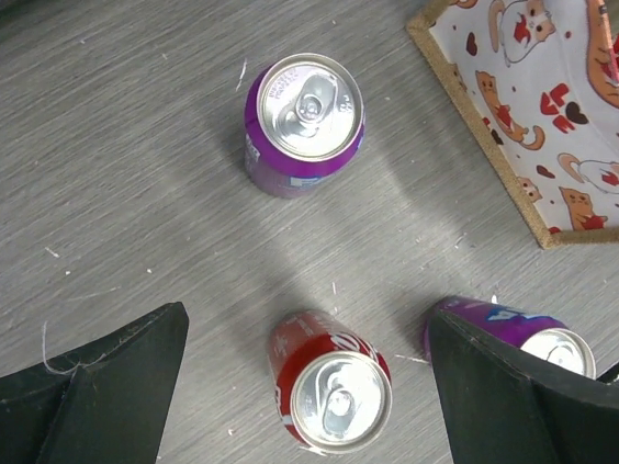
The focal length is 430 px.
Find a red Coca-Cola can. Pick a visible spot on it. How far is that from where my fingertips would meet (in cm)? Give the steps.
Where the fingertips would meet: at (305, 314), depth: about 14.9 cm
Red Coca-Cola can: at (330, 375), depth: about 21.9 cm
Ahead = object depth - fingertip depth = 21.9 - 14.9 = 7.0 cm
Right of the fingertips: about 1.2 cm
Down from the fingertips: about 3.9 cm
Total distance = sqrt(ahead^2 + right^2 + down^2) = sqrt(7.0^2 + 1.2^2 + 3.9^2) = 8.1 cm
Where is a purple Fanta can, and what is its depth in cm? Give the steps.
Location: (304, 109)
Opposite edges: (245, 126), (363, 126)
Size in pixels = 363 - 245 = 118 px
Real size: about 6.1 cm
Depth = focal length * real size / size in pixels = 430 * 6.1 / 118 = 22.2 cm
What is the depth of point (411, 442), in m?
0.352
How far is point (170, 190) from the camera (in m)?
0.313
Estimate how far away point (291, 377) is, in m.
0.221
